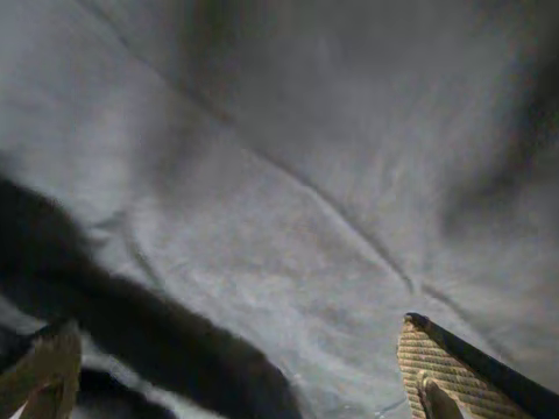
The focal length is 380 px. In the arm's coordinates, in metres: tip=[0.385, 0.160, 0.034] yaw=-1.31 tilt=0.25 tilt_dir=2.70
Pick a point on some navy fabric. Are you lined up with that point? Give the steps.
Navy fabric: pixel (309, 175)
Spot straight below the gripper: (258, 231)
Offset right in the image ~ 0.014 m
Offset up in the image ~ 0.025 m
Image right, in the arm's axes = (cos(yaw), sin(yaw)) = (cos(-1.31), sin(-1.31)) = (0.258, -0.966)
Image up, in the arm's axes = (-sin(yaw), cos(yaw)) = (0.966, 0.258)
Move = offset right * image right + offset up * image up = 0.014 * (0.258, -0.966) + 0.025 * (0.966, 0.258) = (0.028, -0.007) m
Target = tip + move = (0.385, 0.160) + (0.028, -0.007) = (0.413, 0.153) m
Distance to move = sqrt(0.028**2 + (-0.007)**2) = 0.029 m
Lined up (within 0.02 m)? 0.029 >= 0.02, so no
